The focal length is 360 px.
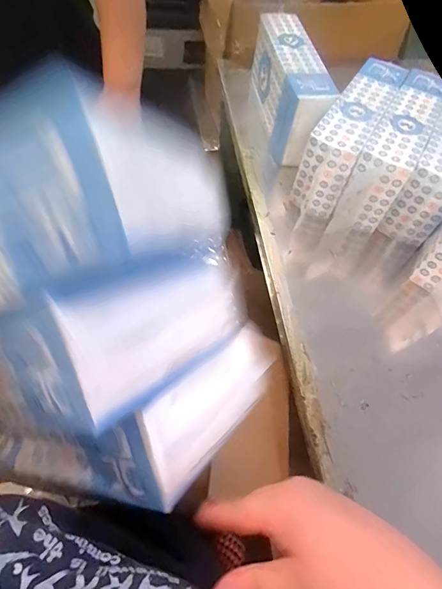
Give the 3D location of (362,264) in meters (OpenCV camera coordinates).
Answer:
(0.300, -0.063, 0.762)

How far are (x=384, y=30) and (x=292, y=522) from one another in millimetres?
1279

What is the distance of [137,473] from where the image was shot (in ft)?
0.85

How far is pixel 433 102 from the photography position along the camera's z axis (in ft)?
2.22

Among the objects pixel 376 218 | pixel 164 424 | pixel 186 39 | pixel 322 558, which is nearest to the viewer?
pixel 322 558

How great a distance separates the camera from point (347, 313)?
2.663ft

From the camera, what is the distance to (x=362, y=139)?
23.94 inches

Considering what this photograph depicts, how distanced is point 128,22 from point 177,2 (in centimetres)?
98.0

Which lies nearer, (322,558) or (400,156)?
(322,558)

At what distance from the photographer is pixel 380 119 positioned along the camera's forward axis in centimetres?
64.1

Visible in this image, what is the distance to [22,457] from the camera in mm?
342

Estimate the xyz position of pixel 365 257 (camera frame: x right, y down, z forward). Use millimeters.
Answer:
(303, -78, 753)

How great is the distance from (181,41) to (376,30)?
0.74 metres

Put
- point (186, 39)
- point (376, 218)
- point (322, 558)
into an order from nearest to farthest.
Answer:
point (322, 558)
point (376, 218)
point (186, 39)

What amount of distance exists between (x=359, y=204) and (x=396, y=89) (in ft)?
0.82

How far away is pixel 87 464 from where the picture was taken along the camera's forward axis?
30.1cm

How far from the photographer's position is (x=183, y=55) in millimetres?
1460

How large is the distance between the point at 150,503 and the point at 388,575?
15.9 centimetres

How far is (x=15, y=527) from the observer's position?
0.658 ft

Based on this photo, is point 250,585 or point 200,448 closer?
point 250,585

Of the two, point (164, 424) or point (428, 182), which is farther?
point (428, 182)

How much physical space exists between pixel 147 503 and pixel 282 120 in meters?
0.72

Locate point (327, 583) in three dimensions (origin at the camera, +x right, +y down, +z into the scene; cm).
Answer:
(6.1, 16.6, 20.7)
